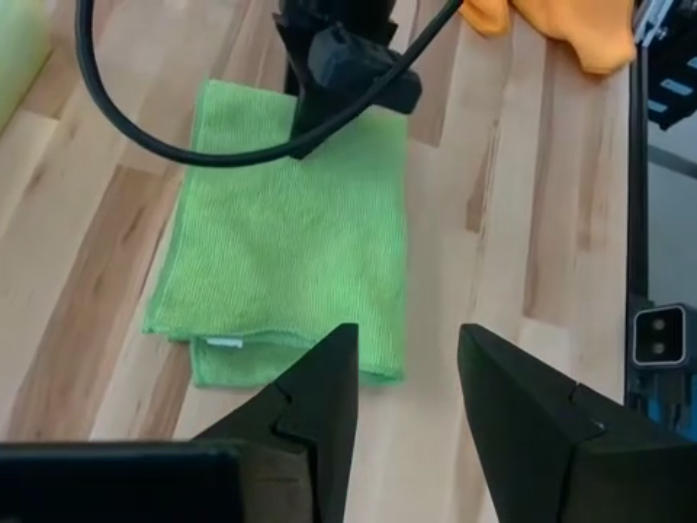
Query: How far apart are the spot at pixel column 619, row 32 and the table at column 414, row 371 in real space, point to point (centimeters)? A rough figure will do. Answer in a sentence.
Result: Measured in 3D, the distance from the spot at pixel column 619, row 32 to the table at column 414, row 371 is 39 cm.
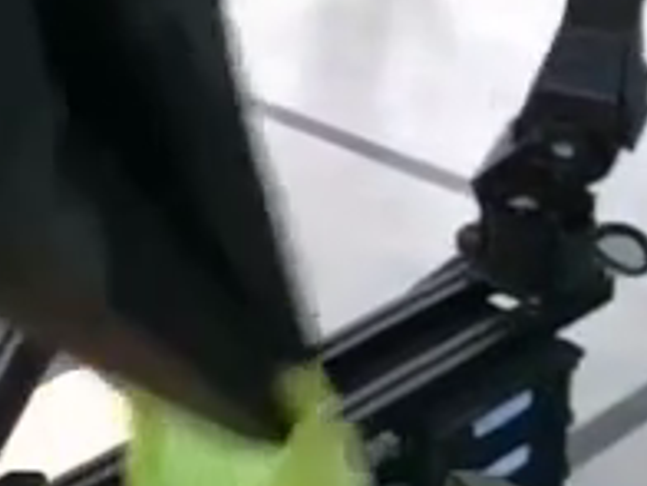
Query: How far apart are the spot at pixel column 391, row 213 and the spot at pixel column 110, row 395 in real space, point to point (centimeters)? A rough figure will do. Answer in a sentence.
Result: Measured in 3D, the distance from the spot at pixel column 391, row 213 to the spot at pixel column 110, row 395 is 210 cm.
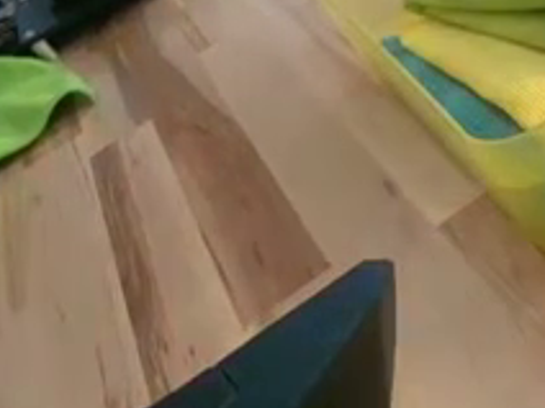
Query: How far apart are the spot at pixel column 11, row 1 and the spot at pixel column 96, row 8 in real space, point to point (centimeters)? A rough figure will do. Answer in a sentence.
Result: Measured in 3D, the distance from the spot at pixel column 11, row 1 to the spot at pixel column 96, row 8 is 9 cm.
